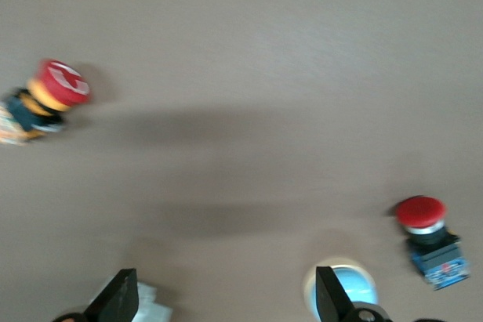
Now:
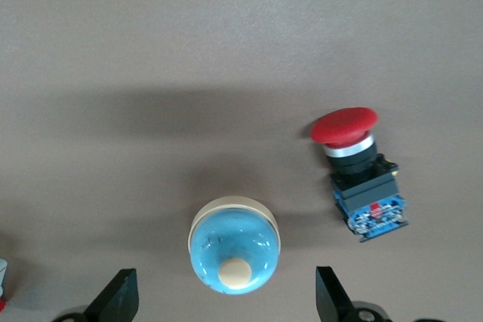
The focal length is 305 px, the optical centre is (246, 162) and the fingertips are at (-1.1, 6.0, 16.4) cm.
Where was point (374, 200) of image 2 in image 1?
[444, 262]
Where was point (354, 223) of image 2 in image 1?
[429, 278]
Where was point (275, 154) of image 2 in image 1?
[367, 228]
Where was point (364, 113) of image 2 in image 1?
[436, 205]
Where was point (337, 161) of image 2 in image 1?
[417, 236]
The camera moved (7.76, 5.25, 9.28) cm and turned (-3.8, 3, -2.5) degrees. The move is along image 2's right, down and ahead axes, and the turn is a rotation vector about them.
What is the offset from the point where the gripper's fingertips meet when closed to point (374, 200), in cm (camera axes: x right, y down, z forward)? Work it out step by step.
Match in image 1: (444, 262)
Lens distortion: small
With the camera's turn undone = (444, 262) rotated by (3.8, -3, 2.5) degrees = (415, 245)
Disparity in y = 245 - 200 = 45 px
Pixels from centre = 245 - 162 = 83 px
Depth = (focal length * move down - pixels from centre * move ahead) / disparity = (305 * 5.25 - 83 * 9.28) / 45 = (1601.25 - 770.24) / 45 = 831.01 / 45 = 18.5 cm
Right of the camera = (x - centre x) * depth / focal length = (374 - 246) * 18.5 / 305 = 7.8 cm
Down from the camera = (y - centre y) * depth / focal length = (200 - 162) * 18.5 / 305 = 2.3 cm
From the fingertips = (right, down, depth) - fingertips = (7.8, 2.3, 18.5) - (-1.1, 6.0, 16.4) = (8.9, -3.7, 2.1) cm
Between the fingers? no
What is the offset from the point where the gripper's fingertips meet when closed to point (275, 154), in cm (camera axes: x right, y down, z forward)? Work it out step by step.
Match in image 1: (367, 228)
Lens distortion: small
With the camera's turn undone = (367, 228) rotated by (3.8, -3, 2.5) degrees = (345, 211)
Disparity in x = 345 - 275 = 70 px
Pixels from centre = 345 - 246 = 99 px
Depth = (focal length * move right - pixels from centre * move ahead) / disparity = (305 * 7.76 - 99 * 9.28) / 70 = (2366.8 - 918.72) / 70 = 1448.08 / 70 = 20.7 cm
Right of the camera = (x - centre x) * depth / focal length = (275 - 246) * 20.7 / 305 = 2.0 cm
Down from the camera = (y - centre y) * depth / focal length = (154 - 162) * 20.7 / 305 = -0.5 cm
From the fingertips = (right, down, depth) - fingertips = (2.0, -0.5, 20.7) - (-1.1, 6.0, 16.4) = (3.1, -6.5, 4.3) cm
Between the fingers? no
